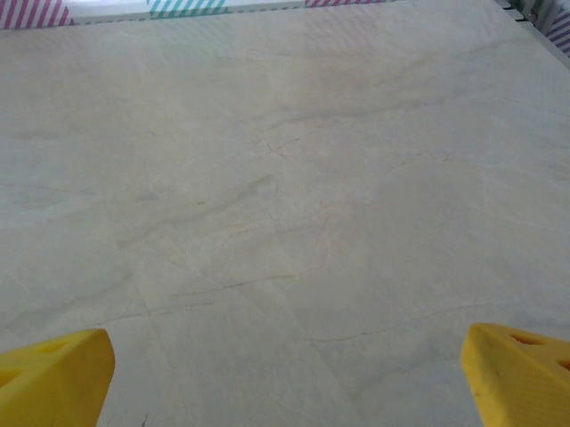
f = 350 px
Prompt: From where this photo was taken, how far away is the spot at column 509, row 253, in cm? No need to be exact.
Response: 18 centimeters

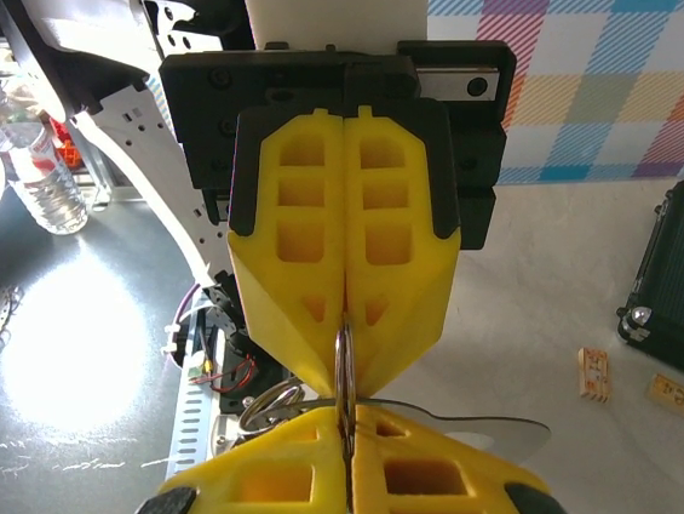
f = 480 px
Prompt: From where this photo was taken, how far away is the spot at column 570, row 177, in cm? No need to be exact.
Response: 86 centimeters

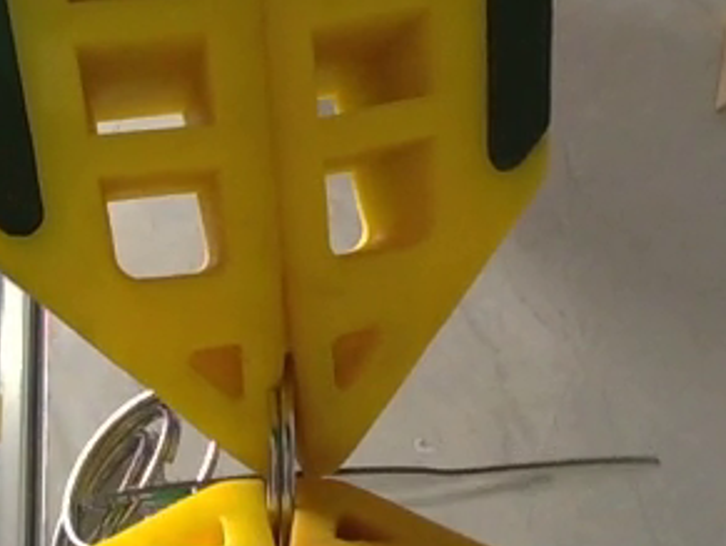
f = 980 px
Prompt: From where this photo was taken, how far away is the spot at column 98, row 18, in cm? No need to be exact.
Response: 7 centimeters

